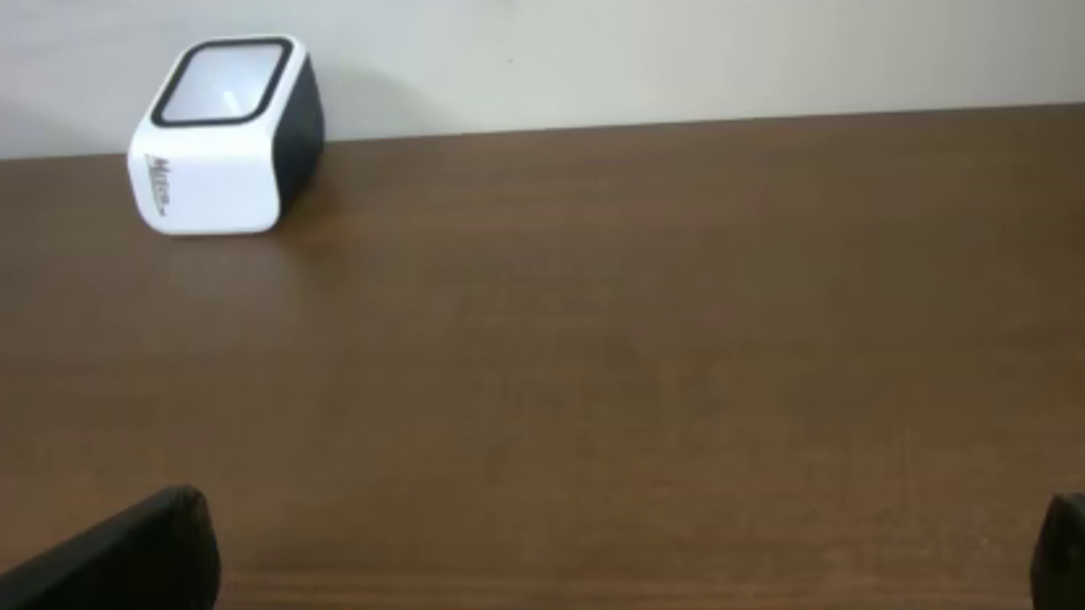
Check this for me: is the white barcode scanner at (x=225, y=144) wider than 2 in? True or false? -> true
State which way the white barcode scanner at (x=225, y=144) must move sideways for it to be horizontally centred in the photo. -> right
